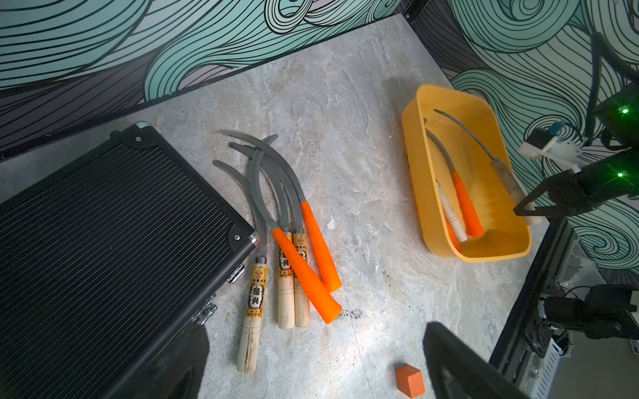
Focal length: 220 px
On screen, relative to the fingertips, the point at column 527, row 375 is lower.
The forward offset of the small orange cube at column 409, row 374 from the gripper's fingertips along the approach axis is 13.8 cm.
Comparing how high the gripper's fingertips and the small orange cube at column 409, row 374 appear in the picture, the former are higher.
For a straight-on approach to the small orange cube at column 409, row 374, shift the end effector 14.9 cm right and 29.7 cm down.
